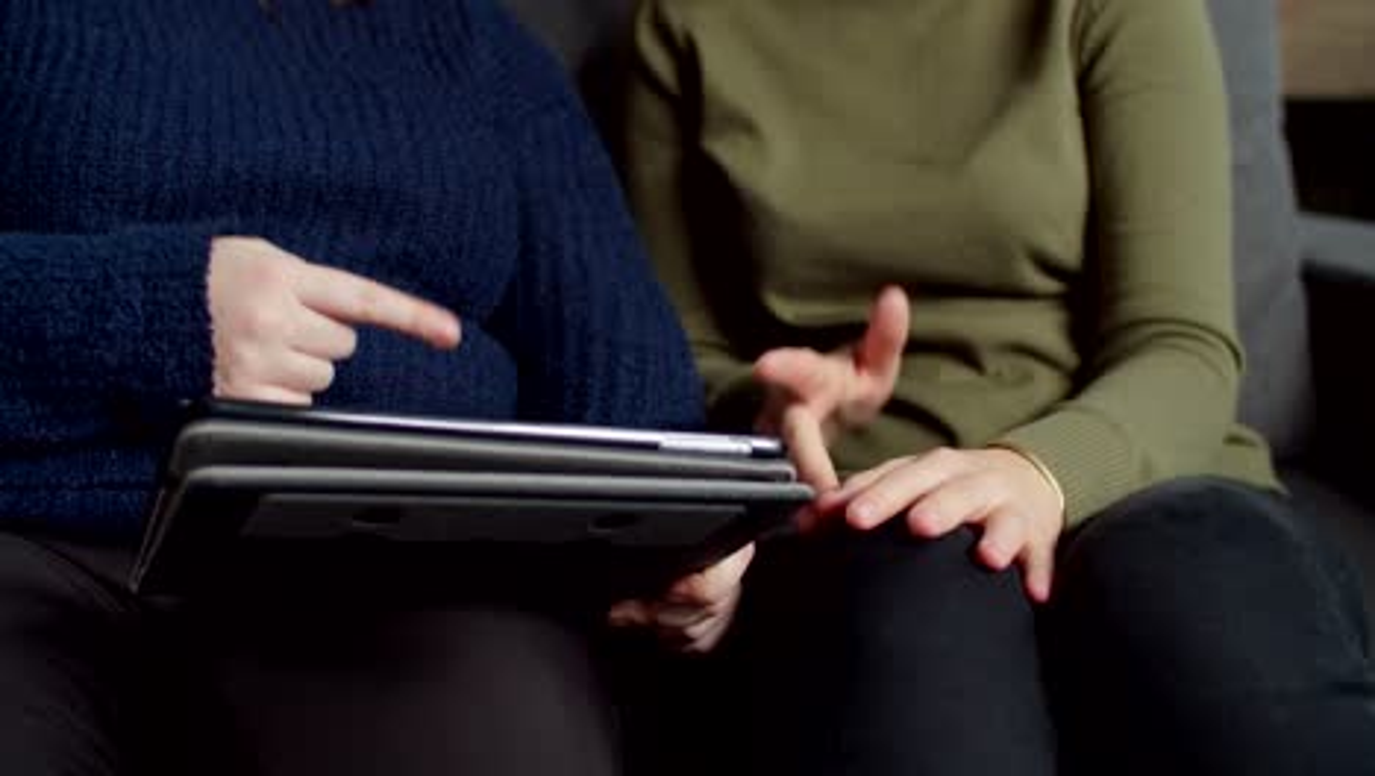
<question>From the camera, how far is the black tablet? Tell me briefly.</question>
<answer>Roughly 87.8 cm.</answer>
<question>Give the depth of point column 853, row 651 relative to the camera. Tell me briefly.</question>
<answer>Roughly 105.8 cm.</answer>
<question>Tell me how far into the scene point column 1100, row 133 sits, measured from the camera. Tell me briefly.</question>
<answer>About 130.9 cm from the camera.</answer>
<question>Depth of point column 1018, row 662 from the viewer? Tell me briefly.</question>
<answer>That's 106.7 cm.</answer>
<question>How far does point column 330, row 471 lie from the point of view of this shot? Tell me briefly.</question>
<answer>It's roughly 85.9 cm from the lens.</answer>
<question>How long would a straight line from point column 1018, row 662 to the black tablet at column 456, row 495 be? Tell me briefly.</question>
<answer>Around 31.5 cm.</answer>
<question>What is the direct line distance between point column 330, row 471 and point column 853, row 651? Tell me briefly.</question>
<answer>I'd say 30.0 cm.</answer>
